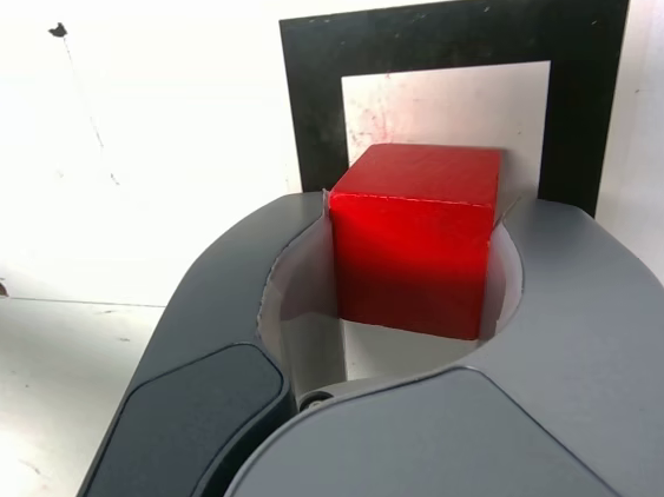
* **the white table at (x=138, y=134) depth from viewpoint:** 17.0 cm.
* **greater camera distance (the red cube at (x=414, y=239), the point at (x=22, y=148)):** The point at (x=22, y=148).
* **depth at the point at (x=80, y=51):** 16.0 cm.
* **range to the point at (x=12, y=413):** 27.8 cm.
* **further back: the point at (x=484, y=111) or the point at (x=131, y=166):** The point at (x=131, y=166).
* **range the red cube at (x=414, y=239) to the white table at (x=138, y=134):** 11.6 cm.
